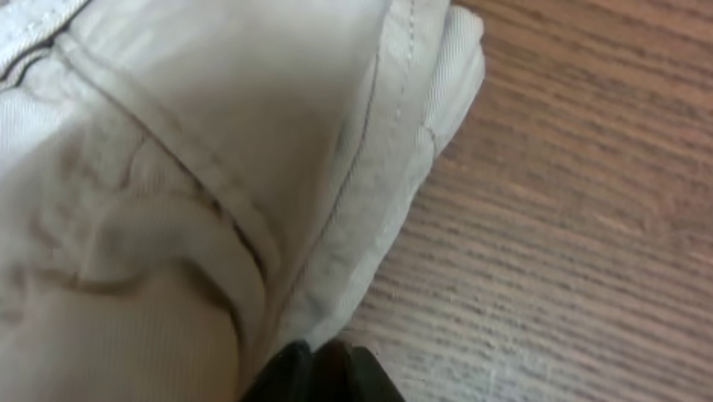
Relative to the camera, point [114, 272] sits at a depth of 0.102 m.
The vector from point [114, 272] to point [84, 188] has a length of 0.021 m.
The 3D distance between point [40, 255] and point [669, 231] comes to 0.144 m.
From the lens, point [477, 187] is about 0.120 m away.
